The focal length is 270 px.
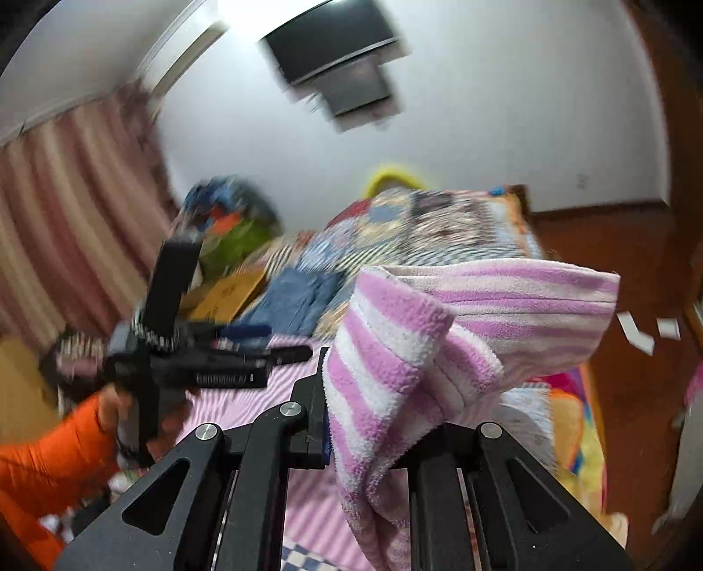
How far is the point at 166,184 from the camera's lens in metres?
1.90

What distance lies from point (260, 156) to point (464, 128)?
4.548 feet

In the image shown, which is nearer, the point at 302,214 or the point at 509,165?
the point at 509,165

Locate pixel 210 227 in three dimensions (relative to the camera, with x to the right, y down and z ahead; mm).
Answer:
(-950, -465, 1759)

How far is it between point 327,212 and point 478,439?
1.92m

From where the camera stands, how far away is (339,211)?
6.025ft

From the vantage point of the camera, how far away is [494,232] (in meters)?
0.52

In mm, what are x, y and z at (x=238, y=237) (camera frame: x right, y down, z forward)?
(-724, -382, 1787)

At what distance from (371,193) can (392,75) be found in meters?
0.80

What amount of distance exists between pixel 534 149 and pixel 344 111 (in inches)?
46.42

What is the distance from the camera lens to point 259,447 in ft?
0.20

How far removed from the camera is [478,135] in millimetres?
1241

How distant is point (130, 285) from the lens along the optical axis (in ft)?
4.80

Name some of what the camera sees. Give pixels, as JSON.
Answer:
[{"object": "orange sleeve", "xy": [48, 475]}, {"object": "dark screen", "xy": [334, 48]}]

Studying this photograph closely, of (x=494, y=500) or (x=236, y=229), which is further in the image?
(x=236, y=229)

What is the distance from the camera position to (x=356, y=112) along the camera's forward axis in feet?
4.50

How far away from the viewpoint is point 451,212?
25.89 inches

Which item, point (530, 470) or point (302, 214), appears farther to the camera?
point (302, 214)
